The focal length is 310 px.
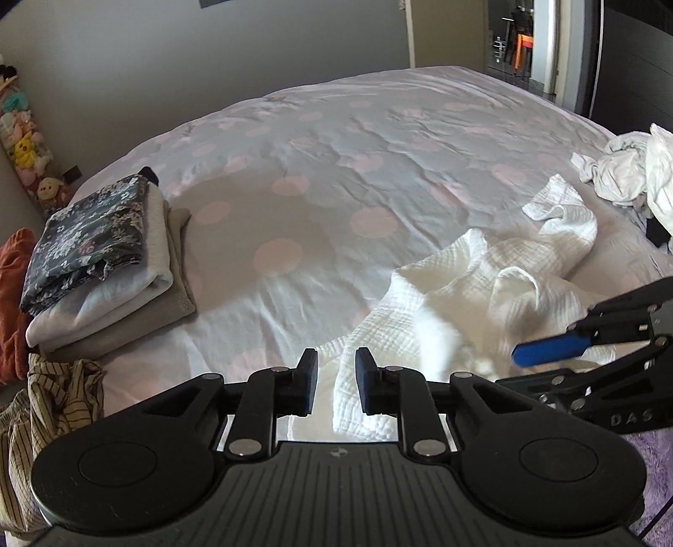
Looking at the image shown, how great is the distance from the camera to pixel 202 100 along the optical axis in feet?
4.921

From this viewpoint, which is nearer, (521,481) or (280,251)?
(521,481)

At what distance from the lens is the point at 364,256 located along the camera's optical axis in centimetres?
42.3

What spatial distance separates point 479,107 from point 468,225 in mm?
552

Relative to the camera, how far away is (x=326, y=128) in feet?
2.352

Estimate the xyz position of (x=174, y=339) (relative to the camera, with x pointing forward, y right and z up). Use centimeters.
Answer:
(37.1, -21.5, -7.6)

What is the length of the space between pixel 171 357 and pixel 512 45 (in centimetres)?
440.8

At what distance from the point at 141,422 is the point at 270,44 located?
6.478 feet

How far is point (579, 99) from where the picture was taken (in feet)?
4.219

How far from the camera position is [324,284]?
0.399m

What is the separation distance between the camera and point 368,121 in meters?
0.715

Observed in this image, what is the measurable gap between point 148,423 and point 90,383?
1.246 ft

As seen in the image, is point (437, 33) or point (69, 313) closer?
point (69, 313)

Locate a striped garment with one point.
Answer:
(63,391)

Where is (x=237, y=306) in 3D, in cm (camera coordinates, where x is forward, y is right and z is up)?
(39.5, -13.1, -3.1)

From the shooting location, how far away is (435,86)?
88.7 cm

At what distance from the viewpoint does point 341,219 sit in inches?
18.75

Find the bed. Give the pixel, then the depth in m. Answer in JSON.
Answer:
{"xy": [336, 139], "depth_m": 0.668}

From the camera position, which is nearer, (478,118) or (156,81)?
(478,118)
